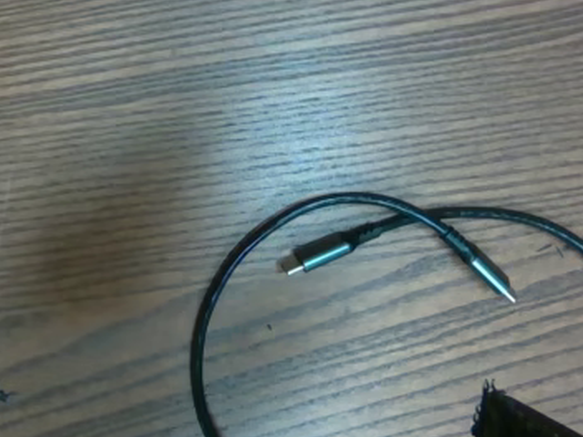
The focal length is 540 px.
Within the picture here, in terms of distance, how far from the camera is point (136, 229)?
222 millimetres

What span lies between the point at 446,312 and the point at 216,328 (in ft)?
0.330

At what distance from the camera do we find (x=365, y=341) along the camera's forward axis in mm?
239

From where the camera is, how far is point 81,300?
22.0 centimetres

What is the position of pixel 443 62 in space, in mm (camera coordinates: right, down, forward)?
(63, -66, 237)

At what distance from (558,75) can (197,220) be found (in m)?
0.166

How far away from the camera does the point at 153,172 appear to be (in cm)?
22.1

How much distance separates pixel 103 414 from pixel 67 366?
0.026m

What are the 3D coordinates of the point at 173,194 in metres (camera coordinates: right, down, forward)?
(-0.050, -0.010, 0.223)

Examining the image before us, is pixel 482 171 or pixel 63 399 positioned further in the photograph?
pixel 482 171

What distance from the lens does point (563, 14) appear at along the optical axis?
9.58 inches

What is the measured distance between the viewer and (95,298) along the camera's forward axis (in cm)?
22.1

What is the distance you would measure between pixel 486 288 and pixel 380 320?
48 mm

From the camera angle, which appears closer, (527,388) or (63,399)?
(63,399)

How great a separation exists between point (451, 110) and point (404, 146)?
0.082 ft

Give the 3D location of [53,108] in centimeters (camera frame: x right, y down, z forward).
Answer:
(-9.9, -4.6, 21.4)

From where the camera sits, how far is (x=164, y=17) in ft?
0.717

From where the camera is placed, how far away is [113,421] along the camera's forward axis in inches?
8.86

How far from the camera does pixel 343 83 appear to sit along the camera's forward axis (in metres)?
0.231

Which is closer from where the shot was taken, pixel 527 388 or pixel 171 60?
pixel 171 60

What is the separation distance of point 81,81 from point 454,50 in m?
0.157
